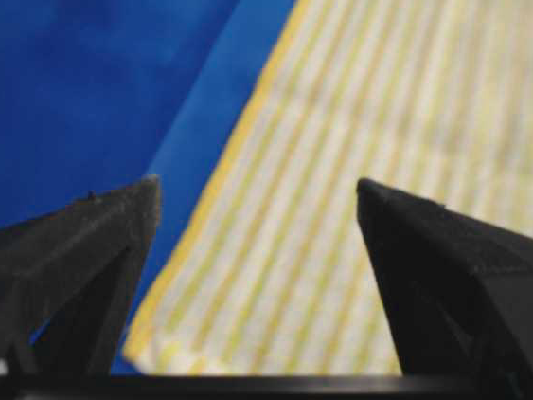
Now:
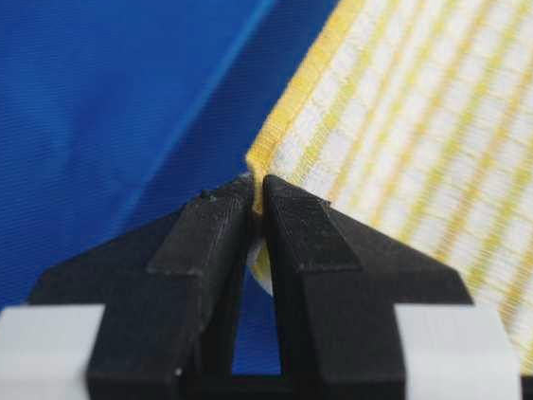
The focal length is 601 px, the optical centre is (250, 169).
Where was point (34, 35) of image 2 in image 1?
out of view
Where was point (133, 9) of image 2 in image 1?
[58, 174]
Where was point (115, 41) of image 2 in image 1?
[44, 200]
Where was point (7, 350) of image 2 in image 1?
out of view
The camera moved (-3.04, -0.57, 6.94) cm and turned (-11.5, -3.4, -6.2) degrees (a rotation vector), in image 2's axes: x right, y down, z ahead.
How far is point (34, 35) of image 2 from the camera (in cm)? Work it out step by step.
Match in image 1: out of view, so can't triangulate
Depth by eye: about 22.6 cm
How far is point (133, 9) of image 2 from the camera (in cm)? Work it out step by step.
Match in image 1: (58, 174)
Lens distortion: small
Corrected for the turn = (58, 174) rotated by (11.5, 3.4, 6.2) degrees = (100, 34)
Shift in x = 100 - 133 = -33 px
Pixels from centre = 100 - 250 = -150 px
Depth = (focal length * move right - pixels from centre * move ahead) / shift = (601 * (-3.04) - (-150) * 6.94) / (-33) = (-1827.04 - (-1041)) / (-33) = -786.04 / (-33) = 23.8 cm
